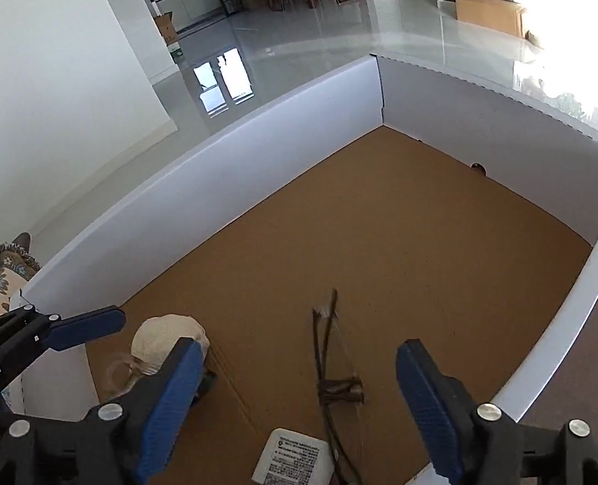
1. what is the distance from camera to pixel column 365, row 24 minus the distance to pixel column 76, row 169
0.88 meters
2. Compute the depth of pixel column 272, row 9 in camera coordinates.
3.78 meters
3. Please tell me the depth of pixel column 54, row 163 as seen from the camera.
1.46 meters
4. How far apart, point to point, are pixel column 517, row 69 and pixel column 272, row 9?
3.53 meters
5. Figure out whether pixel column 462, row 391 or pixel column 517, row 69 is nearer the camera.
Pixel column 462, row 391
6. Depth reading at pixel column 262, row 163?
0.32 meters
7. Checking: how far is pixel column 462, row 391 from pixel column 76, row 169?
2.02 meters
